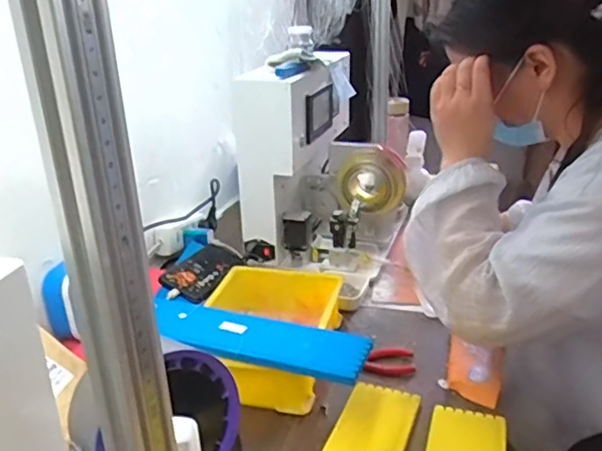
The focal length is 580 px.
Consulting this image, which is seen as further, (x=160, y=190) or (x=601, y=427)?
(x=160, y=190)

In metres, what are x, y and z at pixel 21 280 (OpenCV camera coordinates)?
(-0.158, 0.031, 0.329)

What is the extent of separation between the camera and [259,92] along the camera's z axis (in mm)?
896

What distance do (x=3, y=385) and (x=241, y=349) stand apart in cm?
38.4

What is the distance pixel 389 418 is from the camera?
2.230ft

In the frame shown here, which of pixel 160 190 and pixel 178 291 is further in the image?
pixel 160 190

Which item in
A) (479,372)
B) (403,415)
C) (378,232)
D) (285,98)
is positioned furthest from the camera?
(378,232)

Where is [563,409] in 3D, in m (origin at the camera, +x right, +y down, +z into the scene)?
(0.361, 0.254, 0.802)

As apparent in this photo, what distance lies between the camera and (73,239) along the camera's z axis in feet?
0.858

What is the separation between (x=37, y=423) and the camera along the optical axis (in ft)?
1.164

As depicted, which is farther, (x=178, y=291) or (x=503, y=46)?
(x=178, y=291)

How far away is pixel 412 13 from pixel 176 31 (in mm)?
1427

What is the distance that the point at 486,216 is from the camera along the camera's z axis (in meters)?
0.715

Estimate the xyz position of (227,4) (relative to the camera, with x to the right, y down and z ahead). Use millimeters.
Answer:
(-145, -433, 1142)

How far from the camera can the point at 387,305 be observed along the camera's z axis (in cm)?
93.2

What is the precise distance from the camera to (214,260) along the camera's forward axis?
1.028m

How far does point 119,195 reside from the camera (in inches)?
10.68

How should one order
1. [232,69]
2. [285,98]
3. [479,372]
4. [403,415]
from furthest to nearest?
[232,69] > [285,98] > [479,372] > [403,415]

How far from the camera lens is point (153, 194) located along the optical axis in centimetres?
107.0

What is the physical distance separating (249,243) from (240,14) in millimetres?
469

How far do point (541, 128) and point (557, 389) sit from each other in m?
0.358

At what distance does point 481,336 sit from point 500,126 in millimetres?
293

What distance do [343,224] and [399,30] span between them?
1682 mm
